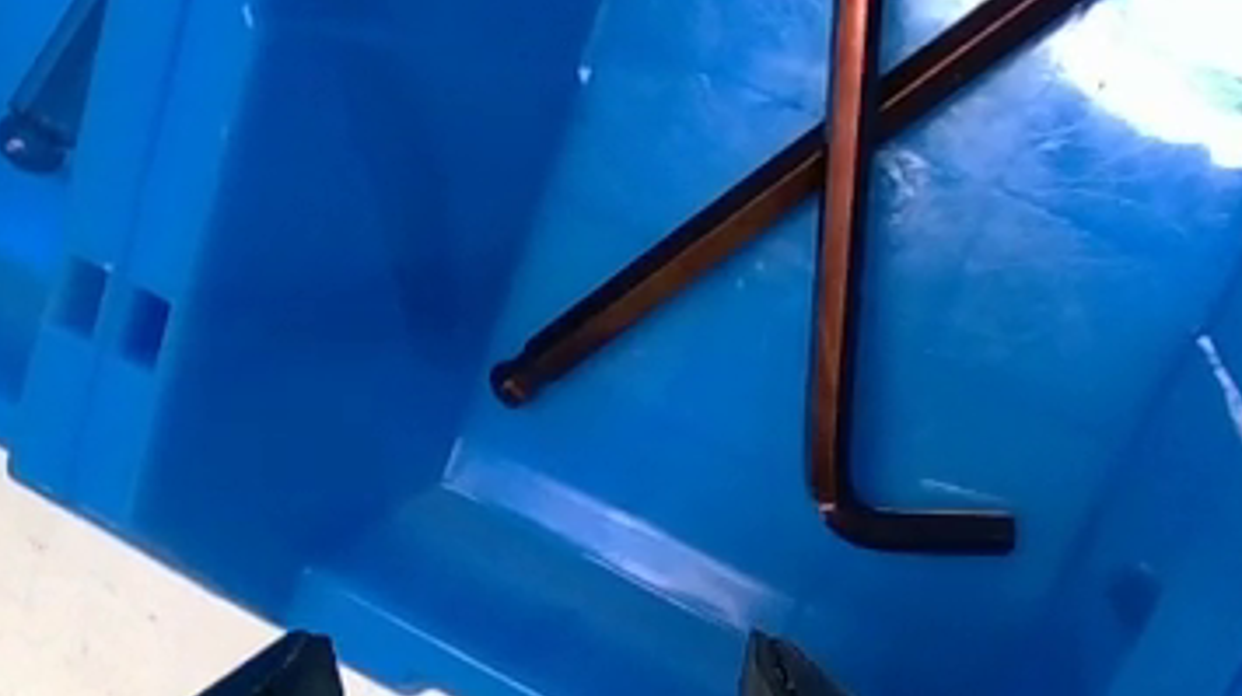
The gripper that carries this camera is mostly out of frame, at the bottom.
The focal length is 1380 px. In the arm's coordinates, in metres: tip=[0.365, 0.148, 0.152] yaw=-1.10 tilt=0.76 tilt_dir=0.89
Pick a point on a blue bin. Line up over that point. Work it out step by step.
Blue bin: pixel (425, 5)
Where the gripper would land: (796, 477)
Gap right in the image ≈ -0.047 m
Gap up in the image ≈ 0.079 m
Image right, in the arm's axes = (cos(yaw), sin(yaw)) = (cos(-1.10), sin(-1.10)) = (0.454, -0.891)
Image up, in the arm's axes = (-sin(yaw), cos(yaw)) = (0.891, 0.454)
Move = gap right · image right + gap up · image up = -0.047 · (0.454, -0.891) + 0.079 · (0.891, 0.454) = (0.049, 0.078) m
Goal = tip + move = (0.365, 0.148) + (0.049, 0.078) = (0.414, 0.226) m
Length of the move = √(0.049² + 0.078²) = 0.092 m
Lined up already (within 0.02 m)? 0.092 ≥ 0.02, so no
